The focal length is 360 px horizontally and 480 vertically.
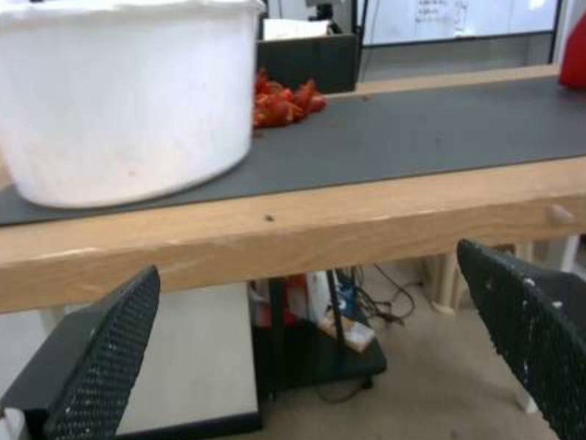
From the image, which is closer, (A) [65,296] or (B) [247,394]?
(A) [65,296]

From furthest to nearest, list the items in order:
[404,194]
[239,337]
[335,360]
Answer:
[335,360] > [239,337] > [404,194]

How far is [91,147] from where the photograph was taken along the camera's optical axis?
8.25 inches

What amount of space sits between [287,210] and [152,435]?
103.1cm

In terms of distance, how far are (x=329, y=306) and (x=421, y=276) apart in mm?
660

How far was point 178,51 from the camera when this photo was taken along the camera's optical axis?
8.28 inches

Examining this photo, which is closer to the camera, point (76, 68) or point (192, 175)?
point (76, 68)

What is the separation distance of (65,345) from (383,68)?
3082mm

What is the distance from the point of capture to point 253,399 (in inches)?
41.68

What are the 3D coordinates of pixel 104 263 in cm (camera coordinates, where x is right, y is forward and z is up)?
(-9.9, 18.3, -1.7)

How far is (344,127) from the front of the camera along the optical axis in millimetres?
401

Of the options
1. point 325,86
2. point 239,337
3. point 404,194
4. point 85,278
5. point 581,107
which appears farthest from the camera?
point 239,337

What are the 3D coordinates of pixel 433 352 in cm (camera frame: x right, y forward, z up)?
(51.6, 133.0, -36.6)

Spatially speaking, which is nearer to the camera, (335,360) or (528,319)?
(528,319)

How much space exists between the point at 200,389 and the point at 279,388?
252mm

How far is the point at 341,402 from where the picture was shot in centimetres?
116.0

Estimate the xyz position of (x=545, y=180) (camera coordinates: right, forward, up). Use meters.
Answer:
(0.158, 0.232, 0.019)

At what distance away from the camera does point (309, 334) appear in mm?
1303

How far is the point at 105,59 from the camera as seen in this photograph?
0.192 metres

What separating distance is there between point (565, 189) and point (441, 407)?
3.510 feet

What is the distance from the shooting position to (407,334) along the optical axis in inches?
55.80

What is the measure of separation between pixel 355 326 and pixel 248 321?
1.505 feet

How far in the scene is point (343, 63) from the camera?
0.682m
